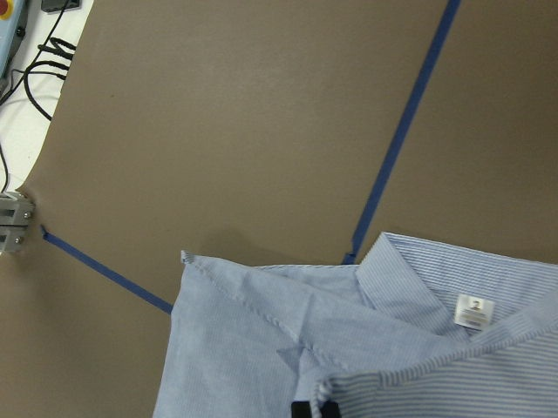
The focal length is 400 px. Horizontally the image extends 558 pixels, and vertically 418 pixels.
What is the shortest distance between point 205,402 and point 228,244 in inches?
6.11

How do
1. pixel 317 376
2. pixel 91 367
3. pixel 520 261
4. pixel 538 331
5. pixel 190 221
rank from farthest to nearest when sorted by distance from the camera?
pixel 91 367
pixel 190 221
pixel 317 376
pixel 520 261
pixel 538 331

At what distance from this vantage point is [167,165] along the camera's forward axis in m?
0.433

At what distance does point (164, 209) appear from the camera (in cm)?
43.0

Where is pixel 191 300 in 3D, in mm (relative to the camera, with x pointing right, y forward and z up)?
(-89, 404, -93)

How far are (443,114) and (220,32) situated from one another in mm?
241

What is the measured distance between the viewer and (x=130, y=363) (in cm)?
43.1

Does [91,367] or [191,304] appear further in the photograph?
[91,367]

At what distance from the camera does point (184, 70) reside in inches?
17.11

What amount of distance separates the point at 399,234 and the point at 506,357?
0.401 ft

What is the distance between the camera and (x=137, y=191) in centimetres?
44.5

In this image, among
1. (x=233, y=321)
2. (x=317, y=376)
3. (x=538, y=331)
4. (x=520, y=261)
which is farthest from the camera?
(x=233, y=321)

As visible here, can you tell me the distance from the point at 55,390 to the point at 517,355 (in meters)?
0.477

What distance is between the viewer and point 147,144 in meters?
0.445

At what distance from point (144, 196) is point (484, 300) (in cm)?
34.3

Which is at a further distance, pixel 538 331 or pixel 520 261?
pixel 520 261

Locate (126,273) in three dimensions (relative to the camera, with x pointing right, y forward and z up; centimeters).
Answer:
(-16.8, 44.1, -7.2)

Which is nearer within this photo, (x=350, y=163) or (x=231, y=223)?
(x=350, y=163)

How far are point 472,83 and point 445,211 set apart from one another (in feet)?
0.356

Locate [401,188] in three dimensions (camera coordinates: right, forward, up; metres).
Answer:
(0.104, 0.346, 0.017)

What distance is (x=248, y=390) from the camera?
0.377 meters

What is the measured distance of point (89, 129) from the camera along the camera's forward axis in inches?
18.72

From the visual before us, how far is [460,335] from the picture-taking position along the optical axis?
12.51 inches
